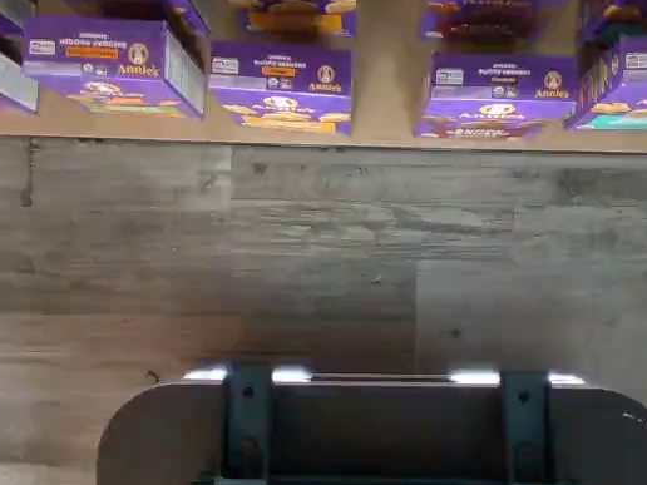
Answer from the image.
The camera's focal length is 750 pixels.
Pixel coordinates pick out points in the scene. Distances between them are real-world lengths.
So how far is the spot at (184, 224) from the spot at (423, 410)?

Measured point to point, the spot at (184, 224) and the spot at (423, 410) are 473 millimeters apart.

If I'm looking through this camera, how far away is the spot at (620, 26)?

The spot at (620, 26) has a depth from the camera of 851 millimeters.

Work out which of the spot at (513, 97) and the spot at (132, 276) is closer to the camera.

In this photo, of the spot at (513, 97) and the spot at (132, 276), the one closer to the camera is the spot at (513, 97).

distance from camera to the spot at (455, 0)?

From the lens, the spot at (455, 0) is about 795 millimeters away.

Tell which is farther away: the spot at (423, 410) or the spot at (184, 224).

Of the pair the spot at (423, 410) and the spot at (184, 224), the one farther out is the spot at (184, 224).

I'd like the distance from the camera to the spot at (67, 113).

The spot at (67, 113) has a depth from the camera of 953 millimeters.

